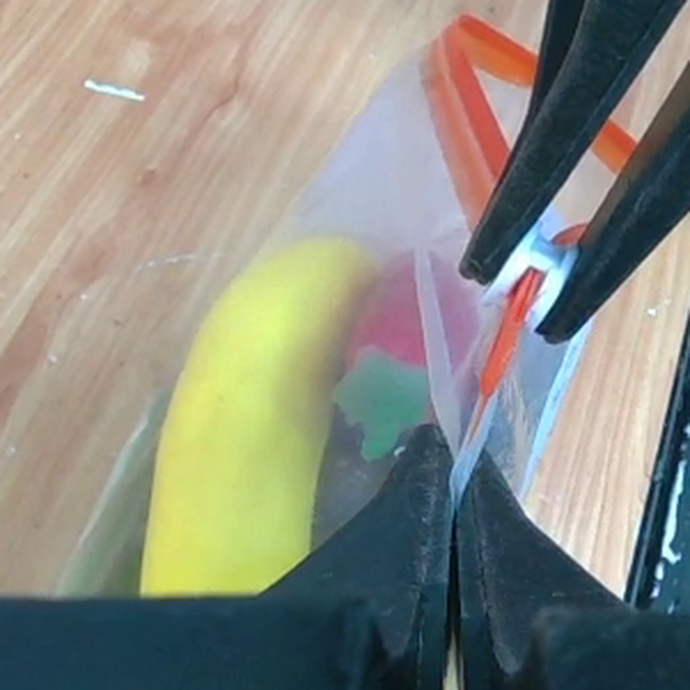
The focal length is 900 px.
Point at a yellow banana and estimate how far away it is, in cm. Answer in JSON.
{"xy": [241, 448], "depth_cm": 19.0}
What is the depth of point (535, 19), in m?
0.50
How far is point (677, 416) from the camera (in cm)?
42.7
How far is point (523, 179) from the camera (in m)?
0.12
